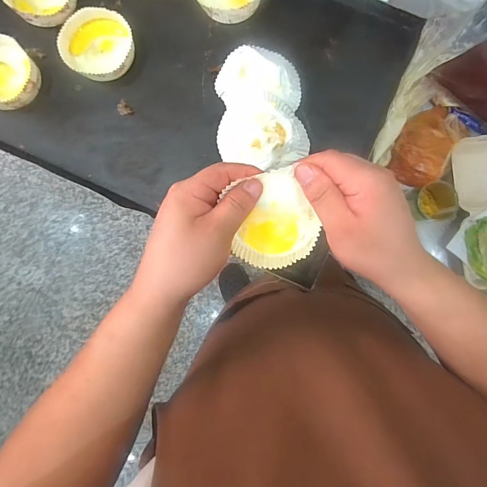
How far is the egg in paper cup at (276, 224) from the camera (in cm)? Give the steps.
Edge pixels: (277, 168), (277, 269)
Actual size ≈ 9.5 cm
Size in the image = 269 − 168 = 101 px
Focal length ≈ 340 px
Distance from the camera = focal length × actual size / size in the image = 340 × 9.5 / 101 = 32.0 cm
